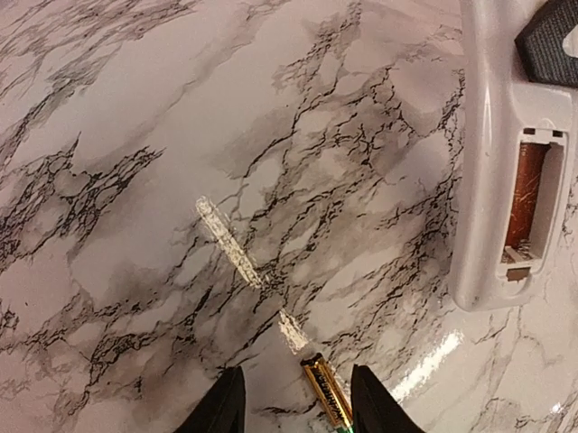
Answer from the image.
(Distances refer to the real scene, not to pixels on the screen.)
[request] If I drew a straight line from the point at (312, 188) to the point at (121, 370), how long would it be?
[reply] 12.6 cm
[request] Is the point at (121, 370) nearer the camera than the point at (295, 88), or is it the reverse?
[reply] the point at (121, 370)
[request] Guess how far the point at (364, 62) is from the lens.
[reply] 17.5 cm
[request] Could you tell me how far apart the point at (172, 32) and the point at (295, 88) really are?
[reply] 10.0 cm
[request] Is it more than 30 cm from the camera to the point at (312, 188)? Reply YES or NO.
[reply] NO
